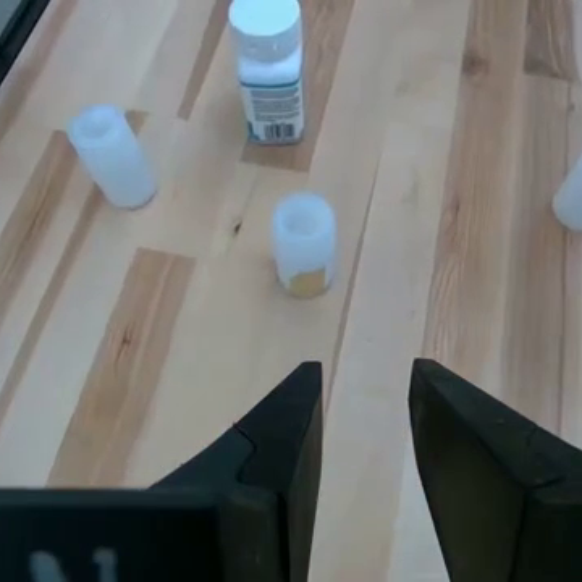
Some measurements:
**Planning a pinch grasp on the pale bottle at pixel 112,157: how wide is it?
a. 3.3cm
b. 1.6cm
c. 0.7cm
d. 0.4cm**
a.

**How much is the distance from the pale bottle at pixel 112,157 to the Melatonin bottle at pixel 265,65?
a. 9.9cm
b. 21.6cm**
a.

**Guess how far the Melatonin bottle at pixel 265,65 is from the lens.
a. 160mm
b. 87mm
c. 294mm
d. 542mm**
c.

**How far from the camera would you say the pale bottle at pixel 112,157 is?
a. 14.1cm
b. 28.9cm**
b.

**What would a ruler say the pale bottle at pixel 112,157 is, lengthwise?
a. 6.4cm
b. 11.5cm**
a.

